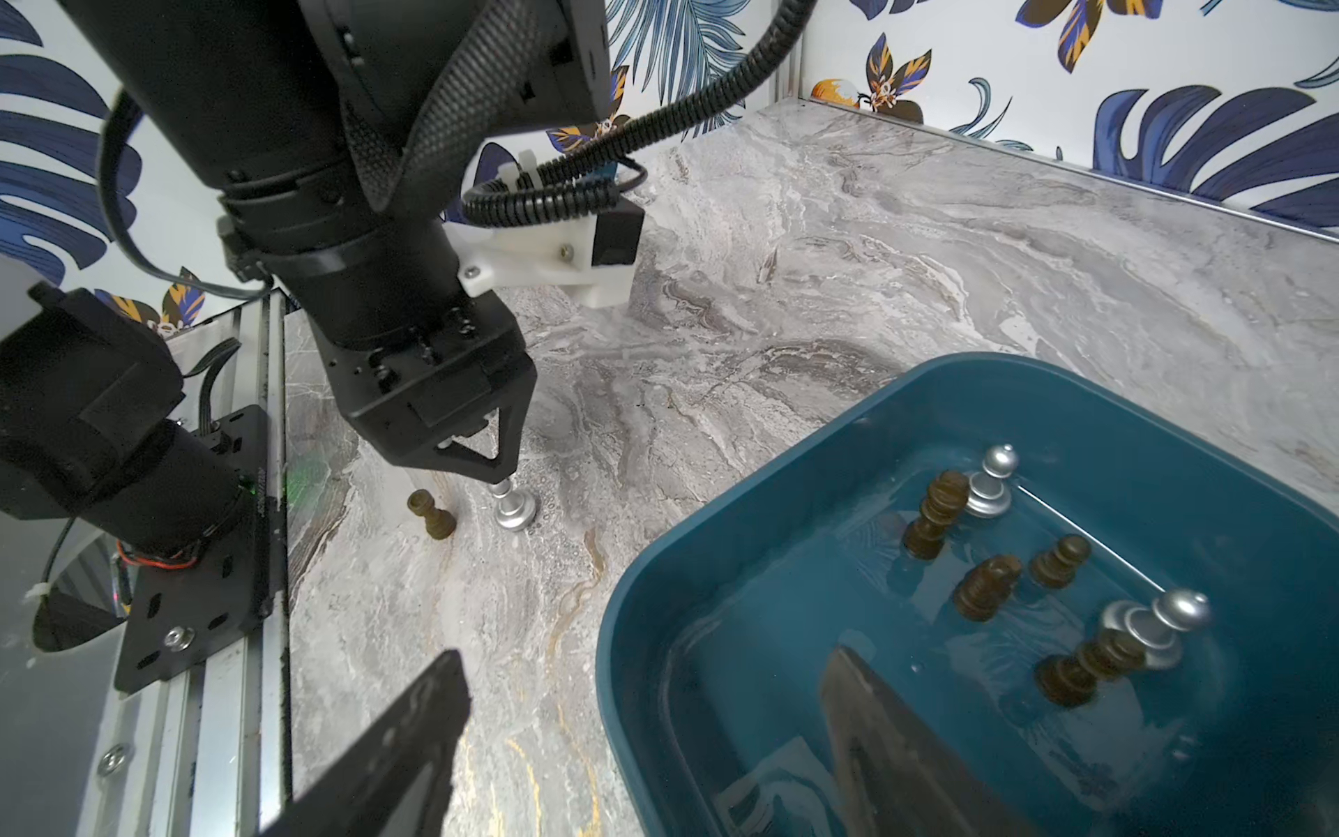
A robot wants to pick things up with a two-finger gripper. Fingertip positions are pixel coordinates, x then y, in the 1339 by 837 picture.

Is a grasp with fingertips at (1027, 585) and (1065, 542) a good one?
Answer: Yes

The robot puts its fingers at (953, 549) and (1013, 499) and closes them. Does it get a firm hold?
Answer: No

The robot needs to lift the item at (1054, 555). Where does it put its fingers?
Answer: [[1018, 586], [1095, 557]]

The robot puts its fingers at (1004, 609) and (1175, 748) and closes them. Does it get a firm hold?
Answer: Yes

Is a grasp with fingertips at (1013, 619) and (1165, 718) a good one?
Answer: Yes

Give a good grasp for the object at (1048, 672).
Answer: [[1011, 613], [1164, 744]]

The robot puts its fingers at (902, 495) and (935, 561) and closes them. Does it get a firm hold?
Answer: Yes

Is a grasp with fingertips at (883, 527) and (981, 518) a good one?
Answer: Yes

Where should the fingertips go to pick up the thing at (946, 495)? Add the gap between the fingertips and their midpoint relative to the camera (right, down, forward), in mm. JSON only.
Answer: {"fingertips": [[891, 504], [973, 548]], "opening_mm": 37, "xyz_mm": [137, 52, 226]}

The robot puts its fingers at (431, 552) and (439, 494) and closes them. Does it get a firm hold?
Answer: Yes

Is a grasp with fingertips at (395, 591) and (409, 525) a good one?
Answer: No

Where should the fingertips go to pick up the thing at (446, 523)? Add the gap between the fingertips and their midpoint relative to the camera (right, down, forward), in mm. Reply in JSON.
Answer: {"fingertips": [[437, 546], [439, 497]], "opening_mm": 34, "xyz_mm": [-127, 63, 283]}

